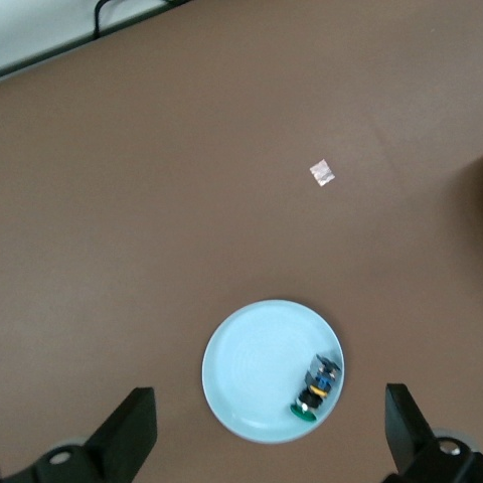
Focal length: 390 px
Input: Vertically, in the gripper's view, how far is the tiny scrap at (x=323, y=173) from the jaws' center line? Reply in plain English.
Output: Shift 12.8 centimeters up to line up.
Input: Tell me how much farther the gripper must advance to line up with the light blue plate at (x=256, y=362). Reply in plain English.
Output: It's 34.6 centimeters.
Input: Relative to my gripper, is the tiny scrap at (x=323, y=173) on the left or the right? Reply in plain English.
Output: My answer: right.
Input: If the gripper were to line up with the light blue plate at (x=256, y=362), would it shift left or right? Reply in plain English.
Output: Left, no doubt.
